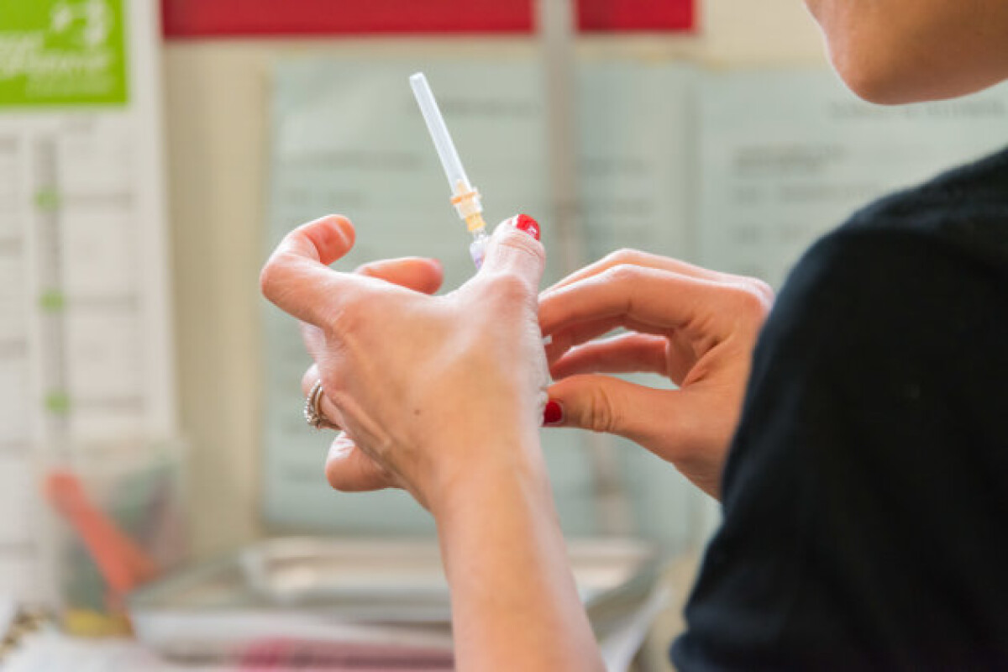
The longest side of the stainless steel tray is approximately 308 millimeters.
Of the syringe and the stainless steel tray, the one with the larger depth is the stainless steel tray.
